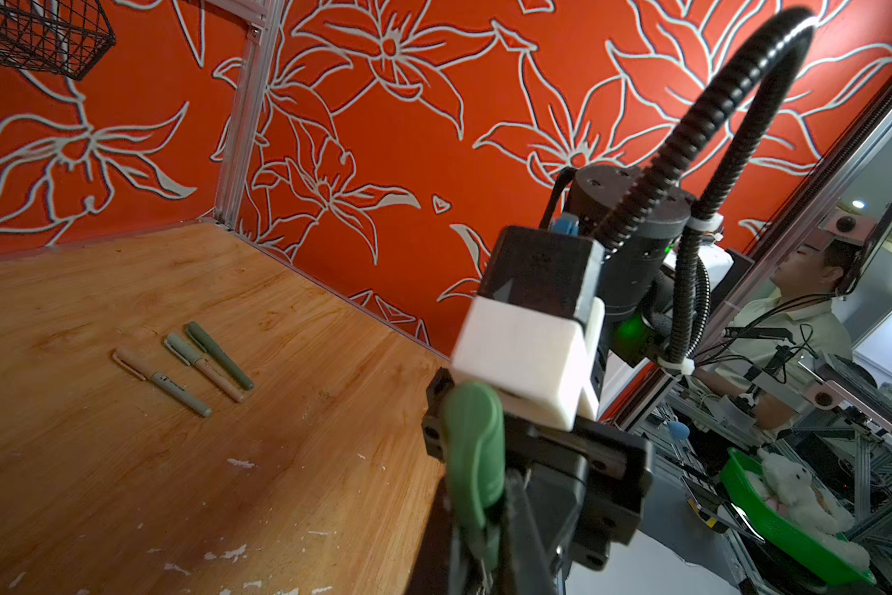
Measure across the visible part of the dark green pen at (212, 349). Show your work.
True size ~ 12.8 cm
Edges: (187, 324), (251, 388)
Size in the image = sqrt((251 - 187)**2 + (388 - 324)**2) = 91 px
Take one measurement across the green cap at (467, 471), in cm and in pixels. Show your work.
True size ~ 1.2 cm
Edges: (446, 473), (504, 470)
Size in the image = sqrt((504 - 446)**2 + (473 - 470)**2) = 58 px
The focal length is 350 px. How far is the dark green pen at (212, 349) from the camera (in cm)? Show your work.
Distance = focal length * true size / size in the image = 350 * 12.8 / 91 = 49.2 cm
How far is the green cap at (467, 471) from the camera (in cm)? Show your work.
Distance = focal length * true size / size in the image = 350 * 1.2 / 58 = 7.2 cm
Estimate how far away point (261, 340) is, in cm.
54.1
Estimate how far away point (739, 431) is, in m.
1.18
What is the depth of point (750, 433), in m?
1.18
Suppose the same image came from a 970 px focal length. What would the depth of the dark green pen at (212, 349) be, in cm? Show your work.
Distance = focal length * true size / size in the image = 970 * 12.8 / 91 = 136.4 cm
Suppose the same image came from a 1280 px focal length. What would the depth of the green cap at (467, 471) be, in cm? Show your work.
Distance = focal length * true size / size in the image = 1280 * 1.2 / 58 = 26.5 cm
